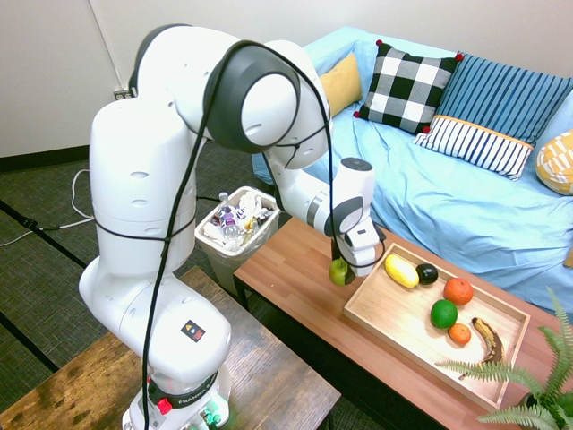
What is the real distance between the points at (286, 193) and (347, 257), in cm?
24.2
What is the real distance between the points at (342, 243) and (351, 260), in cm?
5.3
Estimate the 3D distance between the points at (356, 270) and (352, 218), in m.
0.16
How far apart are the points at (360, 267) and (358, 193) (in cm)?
18.2
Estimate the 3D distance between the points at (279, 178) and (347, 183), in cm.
14.0
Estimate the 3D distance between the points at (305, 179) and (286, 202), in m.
0.06
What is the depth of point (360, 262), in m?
0.80
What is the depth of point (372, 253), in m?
0.80
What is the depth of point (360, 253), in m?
0.80
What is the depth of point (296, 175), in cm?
72.8
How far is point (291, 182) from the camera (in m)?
0.72
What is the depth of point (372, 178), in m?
0.75
